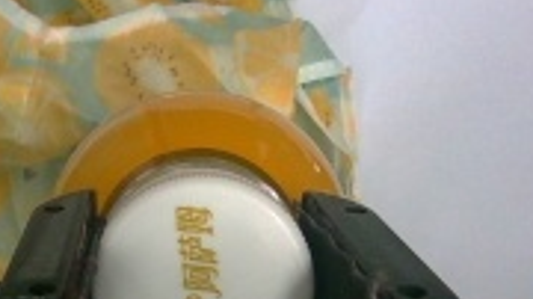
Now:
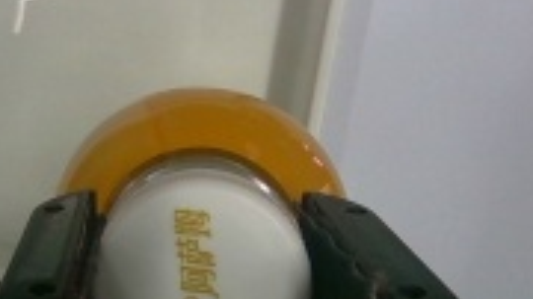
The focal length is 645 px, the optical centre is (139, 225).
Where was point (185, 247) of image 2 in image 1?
moved
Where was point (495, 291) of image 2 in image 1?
[515, 39]
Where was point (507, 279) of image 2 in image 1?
[527, 30]
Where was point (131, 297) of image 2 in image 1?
moved
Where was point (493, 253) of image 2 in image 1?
[520, 4]
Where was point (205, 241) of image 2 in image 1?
moved
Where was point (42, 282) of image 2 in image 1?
on the gripper
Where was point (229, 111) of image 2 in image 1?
moved
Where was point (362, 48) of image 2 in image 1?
out of view
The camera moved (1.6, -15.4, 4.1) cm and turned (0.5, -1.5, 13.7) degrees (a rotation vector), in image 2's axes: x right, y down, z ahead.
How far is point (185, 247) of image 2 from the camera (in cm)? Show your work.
Same point in image 1: it moved, so can't triangulate
Depth by eye ≈ 8.9 cm
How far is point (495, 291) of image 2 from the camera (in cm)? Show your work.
Same point in image 1: (515, 39)
Lens distortion: small
Corrected for the turn = (515, 39) rotated by (-0.5, 1.5, -13.7) degrees = (481, -44)
Disparity in y = -44 - 291 = -335 px
Pixels from centre = -44 - 225 = -269 px
Depth = (focal length × move down - pixels from centre × move ahead) / disparity = (645 × (-15.4) - (-269) × 4.1) / (-335) = (-9933 - (-1102.9)) / (-335) = -8830.1 / (-335) = 26.4 cm
